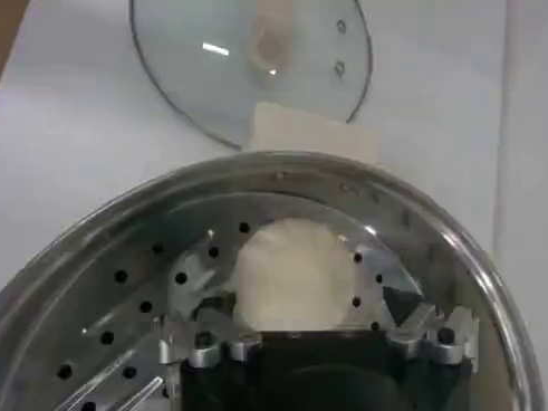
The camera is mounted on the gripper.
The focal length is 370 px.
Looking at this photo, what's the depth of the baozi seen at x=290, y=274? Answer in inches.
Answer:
approximately 8.3 inches
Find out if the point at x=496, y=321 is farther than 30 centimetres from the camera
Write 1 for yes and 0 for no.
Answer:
0
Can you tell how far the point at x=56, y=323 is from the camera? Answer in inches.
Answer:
approximately 7.8 inches
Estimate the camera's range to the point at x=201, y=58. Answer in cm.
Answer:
approximately 41.1 centimetres
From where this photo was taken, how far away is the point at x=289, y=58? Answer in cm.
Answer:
approximately 43.3 centimetres
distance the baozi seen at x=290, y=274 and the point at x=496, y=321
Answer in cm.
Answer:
approximately 12.4 centimetres
